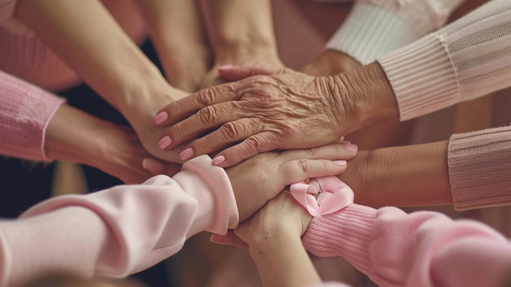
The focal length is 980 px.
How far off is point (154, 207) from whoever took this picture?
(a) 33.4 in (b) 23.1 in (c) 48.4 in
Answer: (a)
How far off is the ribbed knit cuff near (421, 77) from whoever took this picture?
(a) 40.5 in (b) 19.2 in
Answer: (a)
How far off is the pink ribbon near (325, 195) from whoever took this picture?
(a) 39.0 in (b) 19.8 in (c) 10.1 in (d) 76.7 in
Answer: (a)
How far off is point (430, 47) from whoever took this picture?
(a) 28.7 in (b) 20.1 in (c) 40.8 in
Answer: (c)
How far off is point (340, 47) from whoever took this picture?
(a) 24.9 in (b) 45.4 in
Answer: (b)
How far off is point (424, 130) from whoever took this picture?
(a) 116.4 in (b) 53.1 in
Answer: (b)
